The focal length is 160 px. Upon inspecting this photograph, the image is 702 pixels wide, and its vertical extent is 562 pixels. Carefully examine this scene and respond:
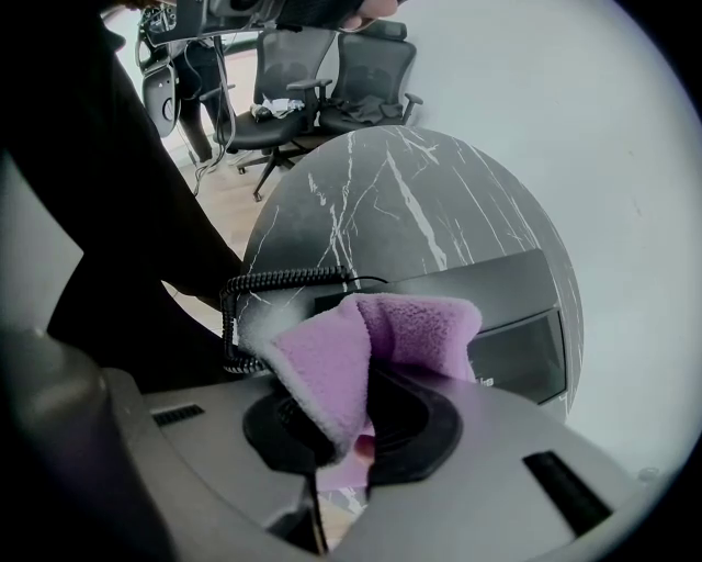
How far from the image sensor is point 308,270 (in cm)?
14.7

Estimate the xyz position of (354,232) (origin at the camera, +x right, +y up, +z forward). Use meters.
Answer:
(0.000, 0.053, 0.182)

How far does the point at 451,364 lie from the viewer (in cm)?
7.4

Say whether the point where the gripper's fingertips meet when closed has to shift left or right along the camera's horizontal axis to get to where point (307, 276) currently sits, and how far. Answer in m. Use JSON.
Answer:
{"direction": "left", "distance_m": 0.036}

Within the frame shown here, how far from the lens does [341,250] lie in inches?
6.81

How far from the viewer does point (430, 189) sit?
8.97 inches

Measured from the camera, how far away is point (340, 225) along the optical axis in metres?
0.18

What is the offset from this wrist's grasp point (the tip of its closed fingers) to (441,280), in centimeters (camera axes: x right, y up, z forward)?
(6.7, 5.2, 0.1)

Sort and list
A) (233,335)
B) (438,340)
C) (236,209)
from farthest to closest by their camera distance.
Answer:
(236,209), (233,335), (438,340)

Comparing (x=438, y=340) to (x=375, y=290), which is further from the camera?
(x=375, y=290)

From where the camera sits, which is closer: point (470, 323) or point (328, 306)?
point (470, 323)

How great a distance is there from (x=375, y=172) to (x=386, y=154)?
0.209 feet

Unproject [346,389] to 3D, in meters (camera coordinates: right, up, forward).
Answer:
(-0.005, -0.056, 0.075)

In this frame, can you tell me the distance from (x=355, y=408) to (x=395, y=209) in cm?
21.0

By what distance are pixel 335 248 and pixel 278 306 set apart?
0.08 meters

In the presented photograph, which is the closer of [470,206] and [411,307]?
[411,307]

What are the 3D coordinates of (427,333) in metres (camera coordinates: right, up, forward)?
(0.038, -0.029, 0.082)

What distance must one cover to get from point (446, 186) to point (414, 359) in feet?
0.93

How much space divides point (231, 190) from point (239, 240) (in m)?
0.49

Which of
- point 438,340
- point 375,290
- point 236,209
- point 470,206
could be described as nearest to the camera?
point 438,340

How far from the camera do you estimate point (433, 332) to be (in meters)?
0.08

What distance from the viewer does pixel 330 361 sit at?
0.255ft

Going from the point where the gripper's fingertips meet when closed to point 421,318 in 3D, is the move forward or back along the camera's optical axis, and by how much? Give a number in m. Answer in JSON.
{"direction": "back", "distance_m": 0.021}

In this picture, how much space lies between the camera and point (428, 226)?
0.20 m

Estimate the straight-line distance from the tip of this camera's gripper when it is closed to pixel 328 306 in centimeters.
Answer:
3.9

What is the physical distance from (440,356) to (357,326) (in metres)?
0.05

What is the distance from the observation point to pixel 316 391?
0.07 meters
